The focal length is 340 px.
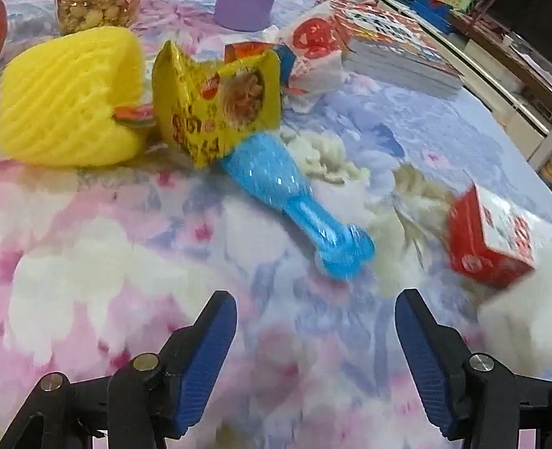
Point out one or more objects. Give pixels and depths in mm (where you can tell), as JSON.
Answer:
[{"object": "blue plastic toy", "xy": [295, 196], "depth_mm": 168}, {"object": "crumpled white-and-red wrapper", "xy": [312, 51], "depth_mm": 223}, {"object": "flowered tablecloth", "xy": [67, 265], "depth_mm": 131}, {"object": "yellow foam fruit net", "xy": [67, 99]}, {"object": "red carton", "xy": [490, 235], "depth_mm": 161}, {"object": "yellow snack wrapper", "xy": [217, 101], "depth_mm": 145}]

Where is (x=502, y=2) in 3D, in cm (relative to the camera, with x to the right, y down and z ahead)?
(93.5, -94.2, 98.9)

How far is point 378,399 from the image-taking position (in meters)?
0.128

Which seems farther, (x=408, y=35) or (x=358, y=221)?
(x=408, y=35)

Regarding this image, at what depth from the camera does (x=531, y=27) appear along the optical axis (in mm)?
952

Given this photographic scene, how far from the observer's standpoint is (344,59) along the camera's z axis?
0.987 ft

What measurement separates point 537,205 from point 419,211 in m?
0.149

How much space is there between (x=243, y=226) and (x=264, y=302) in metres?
0.039

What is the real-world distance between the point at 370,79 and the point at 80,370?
0.325 metres

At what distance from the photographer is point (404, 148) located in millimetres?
244

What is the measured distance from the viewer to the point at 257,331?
137mm

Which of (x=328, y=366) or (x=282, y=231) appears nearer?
(x=328, y=366)

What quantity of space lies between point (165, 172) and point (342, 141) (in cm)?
11.9

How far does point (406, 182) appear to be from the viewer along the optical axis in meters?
0.210

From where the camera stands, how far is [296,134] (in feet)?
0.715

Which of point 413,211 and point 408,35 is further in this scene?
point 408,35

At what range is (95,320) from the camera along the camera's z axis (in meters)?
0.122

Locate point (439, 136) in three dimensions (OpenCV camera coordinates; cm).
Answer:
(14.4, -7.7, 27.3)
